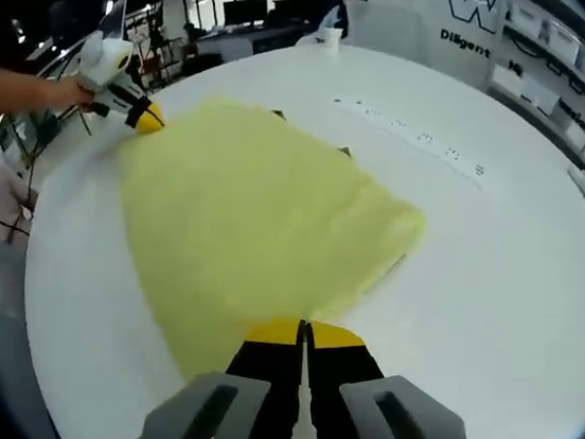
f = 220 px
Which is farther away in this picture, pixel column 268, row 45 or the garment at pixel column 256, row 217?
Pixel column 268, row 45 is the farther one.

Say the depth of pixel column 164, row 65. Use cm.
Maybe 305.5 cm.

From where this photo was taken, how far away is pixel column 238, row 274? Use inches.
Roughly 5.6 in from the viewpoint.

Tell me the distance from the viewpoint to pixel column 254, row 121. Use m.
It's 0.268 m away.

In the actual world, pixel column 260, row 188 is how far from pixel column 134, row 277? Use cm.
My estimate is 13.4 cm.

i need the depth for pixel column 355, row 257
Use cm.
Maybe 14.1 cm.

